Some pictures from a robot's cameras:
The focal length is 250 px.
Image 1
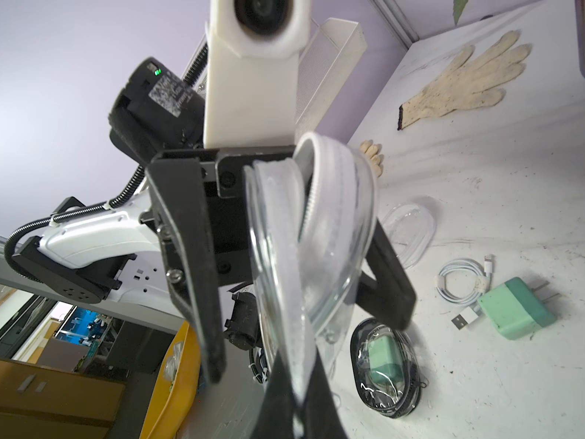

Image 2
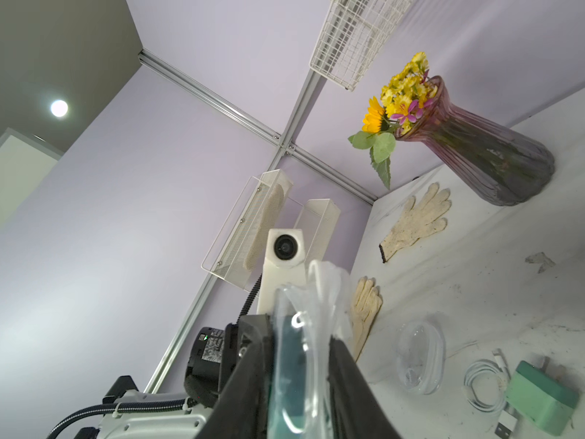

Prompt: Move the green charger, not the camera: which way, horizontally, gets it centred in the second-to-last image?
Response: Left

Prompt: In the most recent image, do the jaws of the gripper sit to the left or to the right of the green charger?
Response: Left

